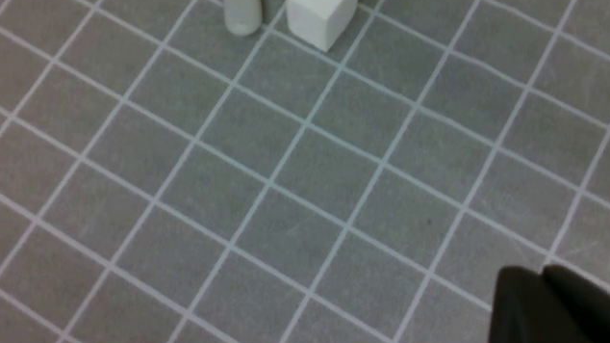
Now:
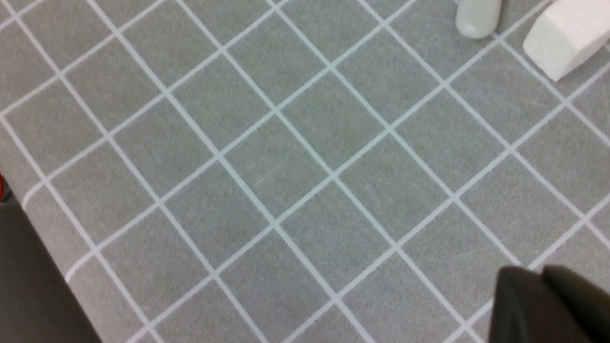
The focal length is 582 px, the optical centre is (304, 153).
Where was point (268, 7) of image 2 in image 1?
[47, 61]
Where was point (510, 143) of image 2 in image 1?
[304, 118]
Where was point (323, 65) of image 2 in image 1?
[116, 101]
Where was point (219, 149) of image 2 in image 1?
[35, 213]
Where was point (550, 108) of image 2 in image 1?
[329, 76]
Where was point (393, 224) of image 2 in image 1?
[222, 226]
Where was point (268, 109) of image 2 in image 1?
[74, 159]
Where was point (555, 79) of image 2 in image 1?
[325, 50]
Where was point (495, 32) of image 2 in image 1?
[263, 23]
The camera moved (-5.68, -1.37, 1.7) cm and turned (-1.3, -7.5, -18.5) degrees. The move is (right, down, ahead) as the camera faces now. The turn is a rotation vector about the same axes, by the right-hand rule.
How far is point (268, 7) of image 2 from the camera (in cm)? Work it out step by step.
In image 1: (47, 61)
Lens distortion: small
With the camera's turn undone = (47, 61) rotated by (1.3, 7.5, 18.5) degrees = (173, -10)
Disparity in x = 173 − 268 = -95 px
Pixels from centre = 173 − 304 = -131 px
Depth = (focal length × move right − pixels from centre × move ahead) / disparity = (582 × (-5.68) − (-131) × 1.7) / (-95) = (-3305.76 − (-222.7)) / (-95) = -3083.06 / (-95) = 32.5 cm
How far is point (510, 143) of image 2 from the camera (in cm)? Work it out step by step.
In image 1: (304, 118)
Lens distortion: small
With the camera's turn undone = (304, 118) rotated by (1.3, 7.5, 18.5) degrees = (393, 119)
Disparity in x = 393 − 510 = -117 px
Pixels from centre = 393 − 304 = 89 px
Depth = (focal length × move right − pixels from centre × move ahead) / disparity = (582 × (-5.68) − 89 × 1.7) / (-117) = (-3305.76 − 151.3) / (-117) = -3457.06 / (-117) = 29.5 cm
